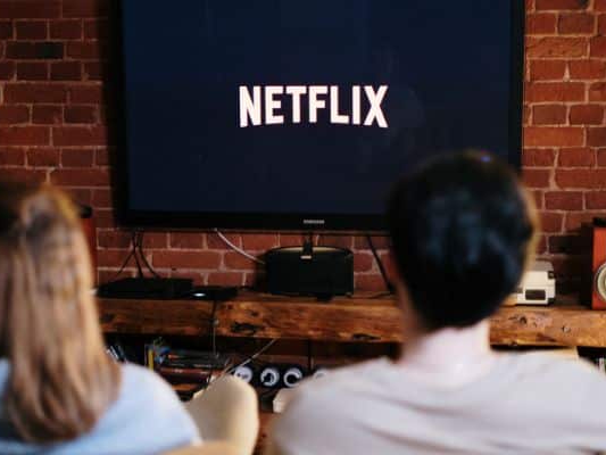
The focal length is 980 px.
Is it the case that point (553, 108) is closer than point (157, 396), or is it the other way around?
point (157, 396)

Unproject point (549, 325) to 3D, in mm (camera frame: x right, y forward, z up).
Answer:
(843, 3370, -336)

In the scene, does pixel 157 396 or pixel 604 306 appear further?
pixel 604 306

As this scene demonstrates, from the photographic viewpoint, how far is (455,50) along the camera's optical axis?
3.59 metres

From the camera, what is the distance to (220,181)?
12.4 feet

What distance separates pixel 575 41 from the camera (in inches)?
143

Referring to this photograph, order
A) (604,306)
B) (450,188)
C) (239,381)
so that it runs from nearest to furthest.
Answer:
1. (450,188)
2. (239,381)
3. (604,306)

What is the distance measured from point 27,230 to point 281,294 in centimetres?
232

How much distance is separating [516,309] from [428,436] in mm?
2189

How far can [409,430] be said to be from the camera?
1.29m

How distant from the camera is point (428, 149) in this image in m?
3.64

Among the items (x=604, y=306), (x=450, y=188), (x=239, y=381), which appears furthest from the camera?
(x=604, y=306)

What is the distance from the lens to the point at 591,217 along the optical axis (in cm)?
370

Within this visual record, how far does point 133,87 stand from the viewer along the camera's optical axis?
3780mm

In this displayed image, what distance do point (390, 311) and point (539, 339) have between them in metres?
0.52

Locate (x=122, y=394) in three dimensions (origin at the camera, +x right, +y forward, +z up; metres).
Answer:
(-0.27, 1.45, -0.25)

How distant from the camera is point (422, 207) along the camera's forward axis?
1.26m

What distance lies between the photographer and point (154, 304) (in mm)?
3567

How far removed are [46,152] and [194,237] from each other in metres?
0.70

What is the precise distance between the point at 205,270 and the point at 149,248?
0.80 ft

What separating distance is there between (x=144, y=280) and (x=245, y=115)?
2.42ft

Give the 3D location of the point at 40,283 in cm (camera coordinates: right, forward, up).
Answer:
(-37, 135, -8)
